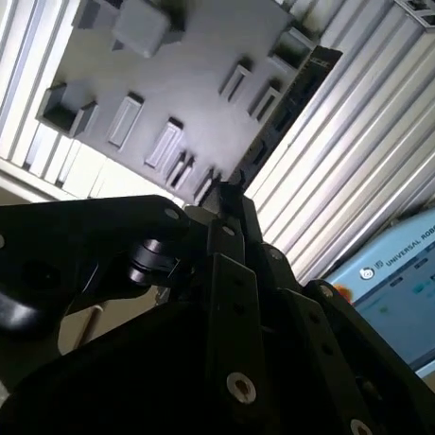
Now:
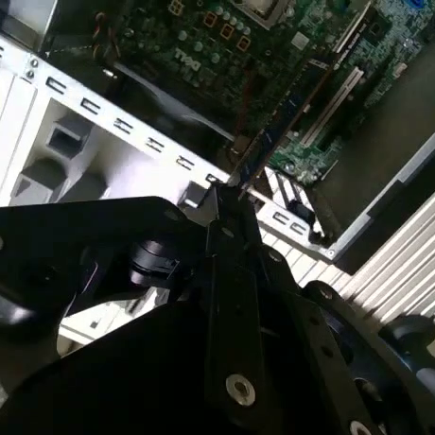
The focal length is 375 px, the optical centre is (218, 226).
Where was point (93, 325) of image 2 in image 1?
hidden
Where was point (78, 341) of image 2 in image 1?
hidden
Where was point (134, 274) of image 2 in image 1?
on the gripper
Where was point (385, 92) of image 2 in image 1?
out of view
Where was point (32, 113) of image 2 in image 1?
out of view
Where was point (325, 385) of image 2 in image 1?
on the gripper
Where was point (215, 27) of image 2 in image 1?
out of view
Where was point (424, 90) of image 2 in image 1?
out of view
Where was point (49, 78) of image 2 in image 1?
out of view
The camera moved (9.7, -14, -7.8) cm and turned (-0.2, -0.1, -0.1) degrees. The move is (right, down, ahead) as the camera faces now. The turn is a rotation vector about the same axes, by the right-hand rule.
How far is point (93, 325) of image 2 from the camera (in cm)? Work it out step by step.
In image 1: hidden, so can't triangulate
Depth ≈ 54.0 cm
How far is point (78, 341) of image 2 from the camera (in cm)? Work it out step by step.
In image 1: hidden, so can't triangulate
Depth ≈ 55.7 cm
